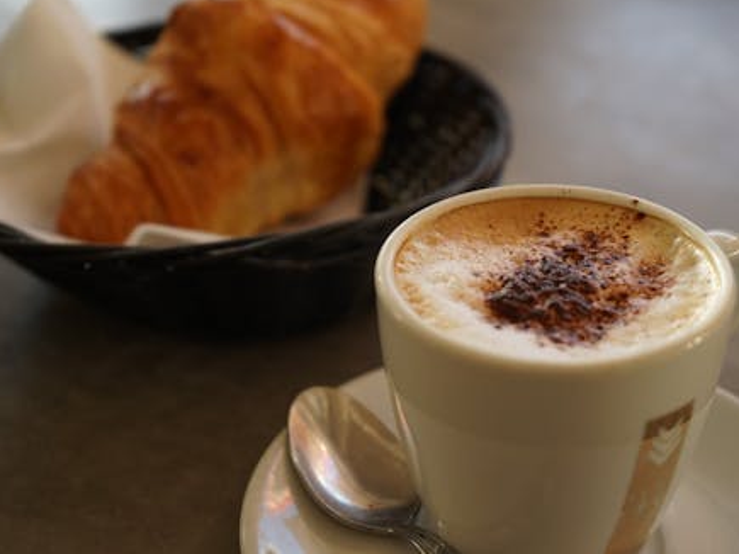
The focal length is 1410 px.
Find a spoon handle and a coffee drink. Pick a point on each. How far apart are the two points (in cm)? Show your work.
Spoon handle: at (427, 541), depth ≈ 35.0 cm
Coffee drink: at (554, 276), depth ≈ 33.5 cm
Difference across the image ≈ 7.2 cm
Depth difference = 35.0 - 33.5 = 1.5 cm
Straight-line distance = sqrt(difference across the image^2 + depth difference^2) = sqrt(7.2^2 + 1.5^2) = 7.4 cm
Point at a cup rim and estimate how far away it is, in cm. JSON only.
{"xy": [534, 361], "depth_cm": 30.1}
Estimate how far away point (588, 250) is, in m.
0.345
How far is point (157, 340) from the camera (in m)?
0.456
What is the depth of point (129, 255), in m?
0.397
